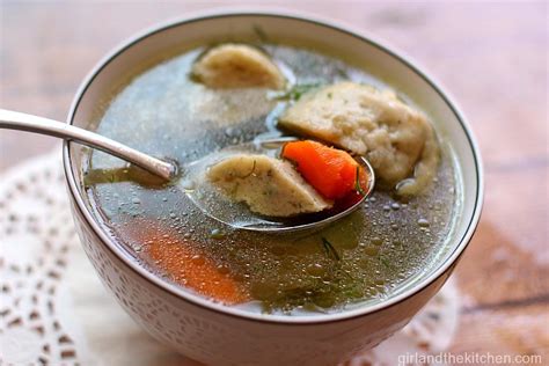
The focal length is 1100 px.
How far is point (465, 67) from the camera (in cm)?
55.5
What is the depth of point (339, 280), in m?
0.362
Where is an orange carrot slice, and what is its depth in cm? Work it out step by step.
Pixel: (184, 262)
Opposite edges: (125, 226), (244, 301)
Apparent size = √((244 − 125)² + (301 − 226)²) = 141 px
Actual size ≈ 4.6 cm
Depth = focal length × actual size / apparent size = 1100 × 4.6 / 141 = 35.9 cm
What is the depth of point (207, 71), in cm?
43.0
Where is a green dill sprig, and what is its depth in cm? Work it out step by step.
Pixel: (294, 92)
Opposite edges: (273, 99), (320, 83)
Apparent size = √((320 − 273)² + (99 − 83)²) = 50 px
Actual size ≈ 1.9 cm
Depth = focal length × actual size / apparent size = 1100 × 1.9 / 50 = 41.8 cm
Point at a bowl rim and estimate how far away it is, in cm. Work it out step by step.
Pixel: (236, 310)
Opposite edges: (70, 123), (480, 213)
Apparent size = √((480 − 70)² + (213 − 123)²) = 420 px
Actual size ≈ 13.3 cm
Depth = focal length × actual size / apparent size = 1100 × 13.3 / 420 = 34.8 cm
